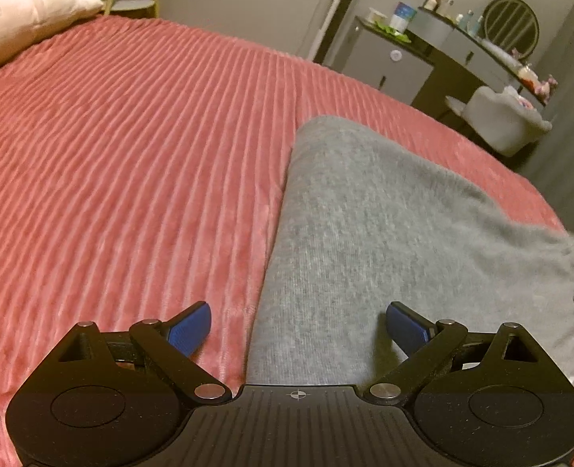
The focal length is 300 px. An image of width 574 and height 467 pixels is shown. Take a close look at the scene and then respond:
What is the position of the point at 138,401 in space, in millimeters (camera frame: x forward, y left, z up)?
(55, 34, -38)

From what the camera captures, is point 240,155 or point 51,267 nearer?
point 51,267

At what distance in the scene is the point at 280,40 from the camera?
1.645 meters

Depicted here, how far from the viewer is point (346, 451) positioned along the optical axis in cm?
4.5

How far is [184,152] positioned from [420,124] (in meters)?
0.467

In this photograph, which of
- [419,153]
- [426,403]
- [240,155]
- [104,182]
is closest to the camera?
[426,403]

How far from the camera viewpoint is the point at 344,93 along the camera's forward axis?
1.559ft

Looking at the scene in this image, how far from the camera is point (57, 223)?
0.182 metres

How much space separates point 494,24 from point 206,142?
2.046 m

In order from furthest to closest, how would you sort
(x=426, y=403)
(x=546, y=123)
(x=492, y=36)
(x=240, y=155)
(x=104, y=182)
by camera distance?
(x=492, y=36)
(x=546, y=123)
(x=240, y=155)
(x=104, y=182)
(x=426, y=403)

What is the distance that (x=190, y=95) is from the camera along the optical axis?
12.98 inches

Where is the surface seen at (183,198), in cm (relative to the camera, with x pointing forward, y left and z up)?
(23.4, 8.5, 2.9)

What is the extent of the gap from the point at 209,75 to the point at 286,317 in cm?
36.0

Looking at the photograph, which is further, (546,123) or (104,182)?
(546,123)

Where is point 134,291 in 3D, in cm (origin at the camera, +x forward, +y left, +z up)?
(17.7, 10.0, -3.8)

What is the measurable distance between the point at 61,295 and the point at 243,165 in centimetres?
19.7

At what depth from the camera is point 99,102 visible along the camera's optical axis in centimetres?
27.4

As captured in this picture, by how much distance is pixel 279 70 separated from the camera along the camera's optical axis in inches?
17.42

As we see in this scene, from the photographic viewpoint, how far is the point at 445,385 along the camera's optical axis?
5.8cm

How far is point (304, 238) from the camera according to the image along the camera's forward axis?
0.193 meters

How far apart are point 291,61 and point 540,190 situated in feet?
5.104

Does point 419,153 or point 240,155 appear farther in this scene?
point 419,153

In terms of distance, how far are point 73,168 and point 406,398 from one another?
28.9 centimetres
